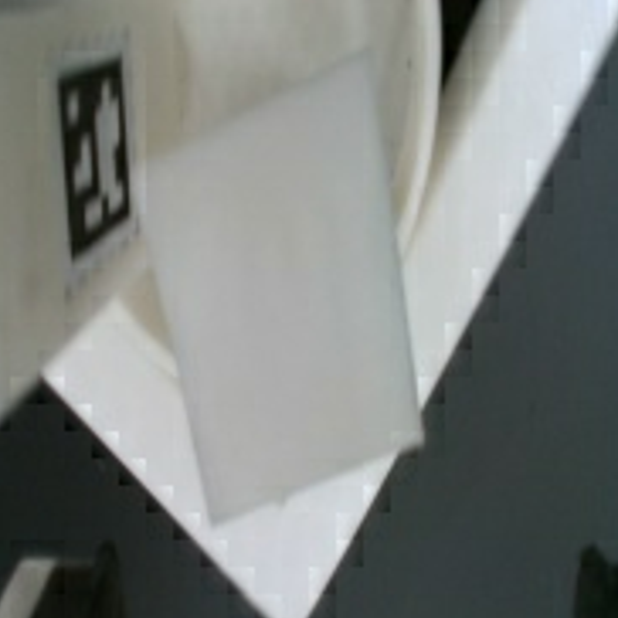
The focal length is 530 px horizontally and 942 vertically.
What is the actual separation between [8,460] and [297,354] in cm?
15.0

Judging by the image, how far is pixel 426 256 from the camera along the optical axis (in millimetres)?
145

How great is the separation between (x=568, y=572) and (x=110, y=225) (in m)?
0.176

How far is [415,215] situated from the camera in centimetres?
14.4

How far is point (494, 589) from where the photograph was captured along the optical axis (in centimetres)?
20.2

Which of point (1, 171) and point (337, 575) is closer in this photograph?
point (1, 171)

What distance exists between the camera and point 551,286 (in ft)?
0.584

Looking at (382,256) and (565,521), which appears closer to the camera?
(382,256)

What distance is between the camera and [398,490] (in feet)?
0.635

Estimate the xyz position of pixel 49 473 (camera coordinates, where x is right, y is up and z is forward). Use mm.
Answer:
(-92, -33, 192)

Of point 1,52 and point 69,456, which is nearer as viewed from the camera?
point 1,52

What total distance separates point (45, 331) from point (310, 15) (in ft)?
0.292

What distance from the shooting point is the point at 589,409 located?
18.7 centimetres

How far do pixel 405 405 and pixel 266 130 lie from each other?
33mm

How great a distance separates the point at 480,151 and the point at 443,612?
0.359 feet

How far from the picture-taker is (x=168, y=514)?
0.196 m

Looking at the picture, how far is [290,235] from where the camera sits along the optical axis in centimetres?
8.2

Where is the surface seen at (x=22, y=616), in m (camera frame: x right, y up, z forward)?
(-0.038, -0.023, 0.071)

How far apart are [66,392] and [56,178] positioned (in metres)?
0.064

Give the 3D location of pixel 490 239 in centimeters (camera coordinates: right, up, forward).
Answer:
(4.9, 1.1, 14.4)

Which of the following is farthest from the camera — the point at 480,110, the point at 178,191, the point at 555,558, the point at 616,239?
the point at 555,558

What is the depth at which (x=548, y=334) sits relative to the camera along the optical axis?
18.1cm

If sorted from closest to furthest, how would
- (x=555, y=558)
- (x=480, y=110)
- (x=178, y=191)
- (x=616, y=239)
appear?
(x=178, y=191) → (x=480, y=110) → (x=616, y=239) → (x=555, y=558)
